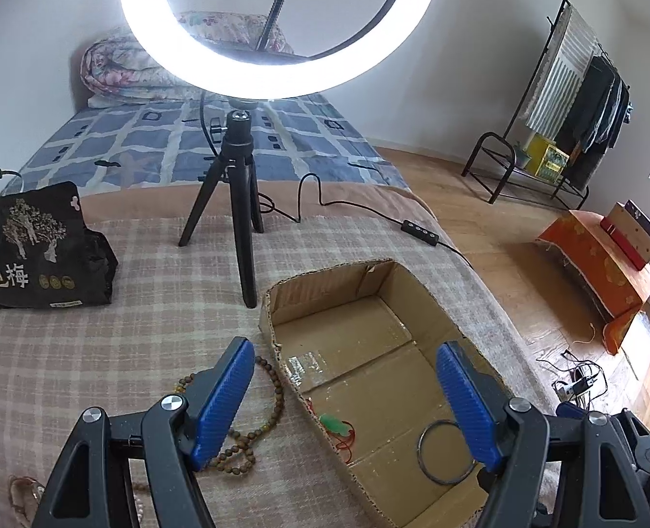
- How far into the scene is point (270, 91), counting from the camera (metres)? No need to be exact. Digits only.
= 0.22
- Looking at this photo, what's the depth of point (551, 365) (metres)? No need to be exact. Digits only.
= 0.79
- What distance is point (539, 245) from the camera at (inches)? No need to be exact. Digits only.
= 55
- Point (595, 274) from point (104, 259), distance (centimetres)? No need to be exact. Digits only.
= 180
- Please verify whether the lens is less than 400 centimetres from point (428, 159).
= yes
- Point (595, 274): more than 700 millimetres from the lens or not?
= yes
